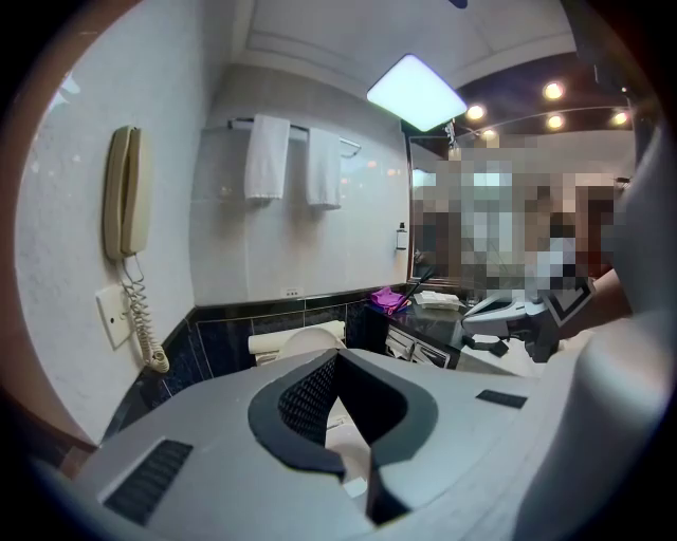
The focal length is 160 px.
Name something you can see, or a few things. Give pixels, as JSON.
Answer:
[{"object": "rectangular ceiling light panel", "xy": [415, 92]}, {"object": "cream corded wall telephone", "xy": [125, 190]}]

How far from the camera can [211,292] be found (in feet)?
1.74

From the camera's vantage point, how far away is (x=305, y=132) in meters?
0.61

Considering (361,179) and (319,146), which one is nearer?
(319,146)

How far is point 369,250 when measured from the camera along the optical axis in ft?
2.81

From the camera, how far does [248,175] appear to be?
0.47 meters

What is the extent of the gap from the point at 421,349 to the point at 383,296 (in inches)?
14.16

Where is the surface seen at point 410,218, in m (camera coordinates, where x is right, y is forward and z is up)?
(0.504, 0.984, 0.333)

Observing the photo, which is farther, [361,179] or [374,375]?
[361,179]

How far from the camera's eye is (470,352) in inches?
15.80

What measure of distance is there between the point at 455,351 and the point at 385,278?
21.89 inches

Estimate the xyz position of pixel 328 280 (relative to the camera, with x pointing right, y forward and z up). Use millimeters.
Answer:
(-33, 761, -61)

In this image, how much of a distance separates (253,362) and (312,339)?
1.167 ft

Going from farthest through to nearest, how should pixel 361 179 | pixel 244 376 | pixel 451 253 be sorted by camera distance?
pixel 451 253 → pixel 361 179 → pixel 244 376

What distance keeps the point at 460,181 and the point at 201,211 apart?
1.47m

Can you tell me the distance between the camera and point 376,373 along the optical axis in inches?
2.84

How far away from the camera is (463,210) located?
87.5 cm

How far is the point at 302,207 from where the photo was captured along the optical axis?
65.9 centimetres
